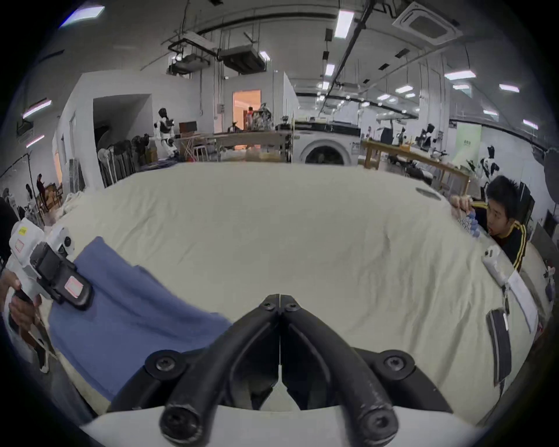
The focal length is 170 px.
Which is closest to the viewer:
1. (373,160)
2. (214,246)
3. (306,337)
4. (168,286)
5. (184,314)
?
(306,337)

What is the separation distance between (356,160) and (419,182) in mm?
630

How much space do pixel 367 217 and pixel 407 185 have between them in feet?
1.89

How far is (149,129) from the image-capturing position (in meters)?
3.31

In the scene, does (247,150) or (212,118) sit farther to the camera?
(212,118)

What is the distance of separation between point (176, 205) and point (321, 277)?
44.1 cm

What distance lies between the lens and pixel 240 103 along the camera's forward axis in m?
5.21

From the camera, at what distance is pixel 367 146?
1252mm

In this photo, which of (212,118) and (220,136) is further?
(212,118)

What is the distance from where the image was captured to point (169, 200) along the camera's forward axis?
463 mm

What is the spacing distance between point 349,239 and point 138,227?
1.668ft

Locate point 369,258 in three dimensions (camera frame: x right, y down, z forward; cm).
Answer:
(16.4, 6.4, 26.9)

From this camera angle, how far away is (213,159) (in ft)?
13.99

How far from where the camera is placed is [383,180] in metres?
0.72

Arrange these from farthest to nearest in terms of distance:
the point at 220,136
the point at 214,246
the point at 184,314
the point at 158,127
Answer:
1. the point at 158,127
2. the point at 220,136
3. the point at 214,246
4. the point at 184,314

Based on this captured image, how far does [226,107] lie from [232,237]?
275.01 inches

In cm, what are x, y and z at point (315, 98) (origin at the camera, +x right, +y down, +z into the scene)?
(166.8, -576.6, 612.8)

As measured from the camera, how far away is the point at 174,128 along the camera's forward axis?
404.6 cm

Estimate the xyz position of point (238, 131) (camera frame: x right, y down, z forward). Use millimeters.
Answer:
(-420, -955, 1520)

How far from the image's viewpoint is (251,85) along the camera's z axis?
15.489 ft

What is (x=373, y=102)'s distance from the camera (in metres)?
5.48

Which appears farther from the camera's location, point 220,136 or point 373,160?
point 373,160

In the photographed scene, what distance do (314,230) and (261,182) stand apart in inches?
13.65
